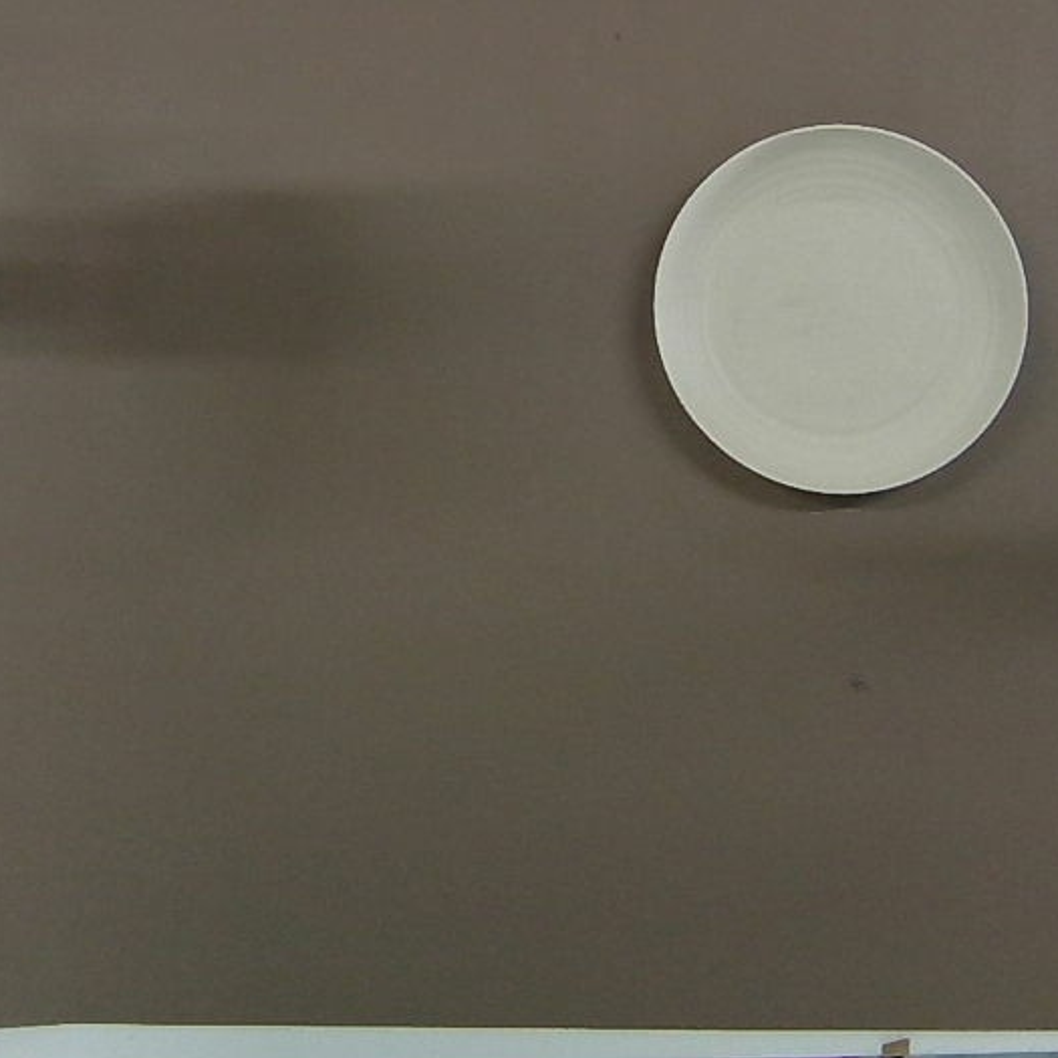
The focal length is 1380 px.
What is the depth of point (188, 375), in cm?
85.3
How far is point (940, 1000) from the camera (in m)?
0.81
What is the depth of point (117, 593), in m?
0.84
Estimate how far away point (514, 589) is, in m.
0.84
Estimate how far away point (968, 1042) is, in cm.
81.2
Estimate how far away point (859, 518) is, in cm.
84.8
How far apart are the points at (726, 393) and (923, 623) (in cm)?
18.4
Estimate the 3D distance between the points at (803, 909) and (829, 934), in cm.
2.1
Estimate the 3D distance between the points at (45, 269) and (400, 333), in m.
0.22
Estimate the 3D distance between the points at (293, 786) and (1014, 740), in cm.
43.4
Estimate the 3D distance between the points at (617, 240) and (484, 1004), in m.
0.46
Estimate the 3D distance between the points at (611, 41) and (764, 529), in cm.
32.2
